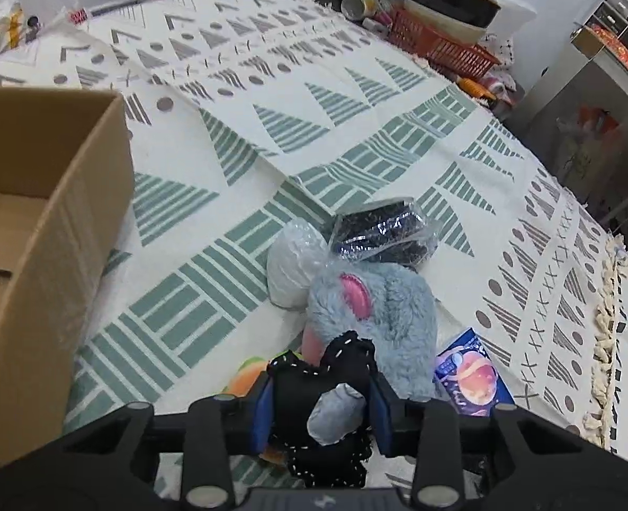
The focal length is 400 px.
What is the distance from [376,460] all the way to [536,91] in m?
0.646

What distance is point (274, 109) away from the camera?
1.210 ft

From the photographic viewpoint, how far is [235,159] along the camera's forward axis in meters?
0.297

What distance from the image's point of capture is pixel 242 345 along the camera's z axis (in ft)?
0.724

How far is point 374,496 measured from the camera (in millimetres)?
57

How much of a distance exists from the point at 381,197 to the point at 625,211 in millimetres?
745

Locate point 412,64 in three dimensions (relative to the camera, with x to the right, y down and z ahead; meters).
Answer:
(0.145, -0.290, 0.532)

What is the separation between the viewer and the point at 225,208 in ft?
0.914

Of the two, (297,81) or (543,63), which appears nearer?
(297,81)

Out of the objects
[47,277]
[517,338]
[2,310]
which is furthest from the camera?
[517,338]

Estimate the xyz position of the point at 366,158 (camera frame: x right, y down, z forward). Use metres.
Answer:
(0.049, -0.092, 0.364)

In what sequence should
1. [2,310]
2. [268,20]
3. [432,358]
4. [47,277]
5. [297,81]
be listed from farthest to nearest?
[268,20]
[297,81]
[432,358]
[47,277]
[2,310]

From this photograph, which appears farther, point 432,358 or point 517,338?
point 517,338

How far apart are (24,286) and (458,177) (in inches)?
15.14

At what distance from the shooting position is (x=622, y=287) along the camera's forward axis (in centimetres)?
42.8

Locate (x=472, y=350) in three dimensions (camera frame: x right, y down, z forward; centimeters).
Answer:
(10.5, 6.2, 24.2)

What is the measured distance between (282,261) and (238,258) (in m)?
0.039

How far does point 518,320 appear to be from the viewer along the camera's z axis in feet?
1.016

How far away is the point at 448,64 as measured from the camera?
58.3 centimetres

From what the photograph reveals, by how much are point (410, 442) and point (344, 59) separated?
1.602 ft

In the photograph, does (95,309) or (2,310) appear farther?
(95,309)

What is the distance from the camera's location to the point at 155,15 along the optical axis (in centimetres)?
42.0

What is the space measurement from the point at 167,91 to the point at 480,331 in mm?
331
